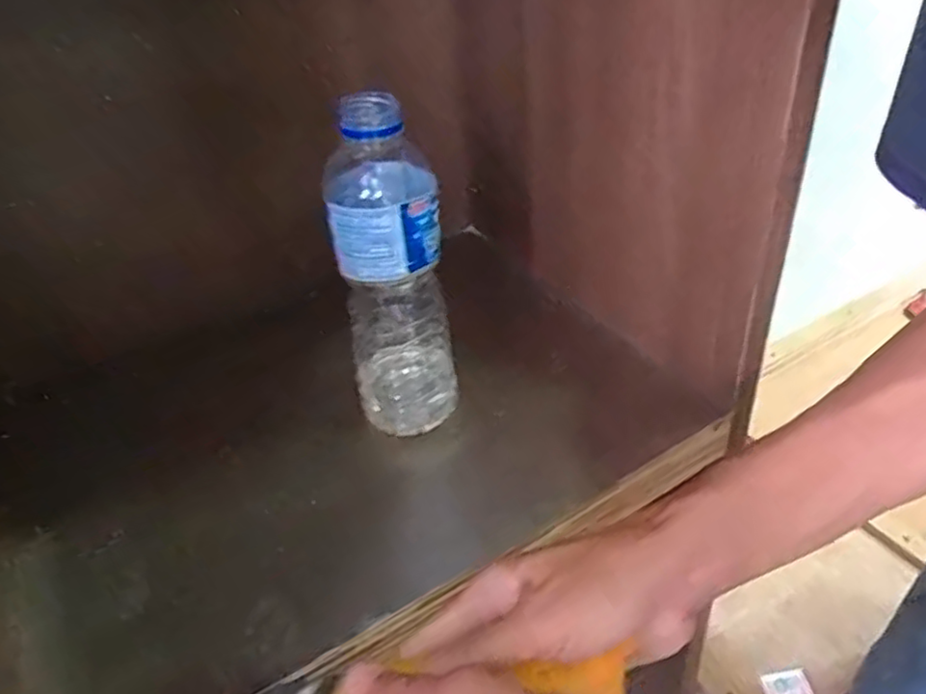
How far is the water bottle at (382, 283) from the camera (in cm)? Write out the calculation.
Endpoints: (363, 90), (424, 433)
True size ≈ 20.0 cm
Size in the image = √((424 − 363)² + (433 − 90)²) = 348 px
Focal length ≈ 670 px
Depth = focal length × true size ÷ size in the image = 670 × 20.0 ÷ 348 = 38.5 cm
